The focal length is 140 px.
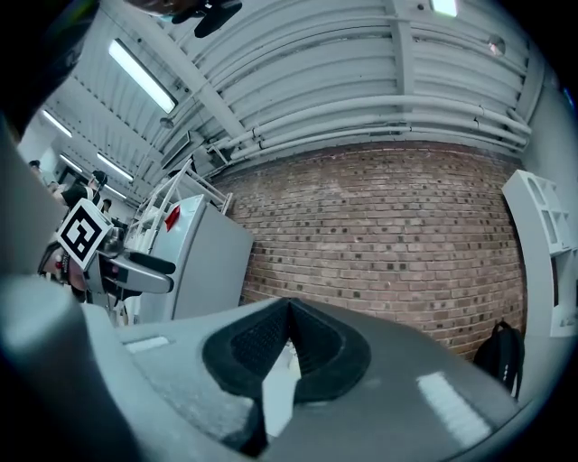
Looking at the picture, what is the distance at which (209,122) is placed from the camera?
147.2 cm

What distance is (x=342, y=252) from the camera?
2.838ft

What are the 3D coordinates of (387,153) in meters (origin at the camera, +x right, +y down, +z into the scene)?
(0.933, -0.705, 1.017)

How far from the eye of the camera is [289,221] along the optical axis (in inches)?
44.46

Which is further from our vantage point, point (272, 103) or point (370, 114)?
point (272, 103)

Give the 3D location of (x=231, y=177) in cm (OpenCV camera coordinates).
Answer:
(-81.9, -76.6, 186.4)

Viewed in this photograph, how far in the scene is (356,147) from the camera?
1.188 m

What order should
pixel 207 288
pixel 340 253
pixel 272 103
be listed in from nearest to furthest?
1. pixel 207 288
2. pixel 340 253
3. pixel 272 103

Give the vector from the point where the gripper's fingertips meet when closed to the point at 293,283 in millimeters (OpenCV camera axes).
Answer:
(51, 319, 797)

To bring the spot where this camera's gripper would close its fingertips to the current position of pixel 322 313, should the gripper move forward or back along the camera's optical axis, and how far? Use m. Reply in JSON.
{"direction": "back", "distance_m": 0.026}

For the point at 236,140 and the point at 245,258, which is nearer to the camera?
the point at 245,258

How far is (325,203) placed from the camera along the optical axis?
106.5 cm

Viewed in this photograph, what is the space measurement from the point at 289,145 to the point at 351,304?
1508 mm

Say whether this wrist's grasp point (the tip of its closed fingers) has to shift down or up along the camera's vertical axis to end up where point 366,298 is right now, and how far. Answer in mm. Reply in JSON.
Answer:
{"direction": "down", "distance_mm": 353}

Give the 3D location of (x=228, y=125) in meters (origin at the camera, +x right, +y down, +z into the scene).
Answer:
(-0.717, -1.252, 1.350)

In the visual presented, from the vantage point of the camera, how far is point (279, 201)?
1.267 m

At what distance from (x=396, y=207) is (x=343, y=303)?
2.447 ft

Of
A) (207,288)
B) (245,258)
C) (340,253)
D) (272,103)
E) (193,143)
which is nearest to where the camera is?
(207,288)

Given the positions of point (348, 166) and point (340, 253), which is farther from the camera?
point (348, 166)

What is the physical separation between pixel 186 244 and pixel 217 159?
1647mm

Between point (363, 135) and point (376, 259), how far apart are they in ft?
4.040

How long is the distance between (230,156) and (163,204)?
3.474ft

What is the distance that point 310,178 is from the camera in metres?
1.241

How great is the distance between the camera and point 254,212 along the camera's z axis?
134.5 cm

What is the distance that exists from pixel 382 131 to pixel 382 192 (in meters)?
0.668

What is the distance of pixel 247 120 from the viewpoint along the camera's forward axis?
147.3cm

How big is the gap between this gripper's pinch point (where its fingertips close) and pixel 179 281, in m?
0.719
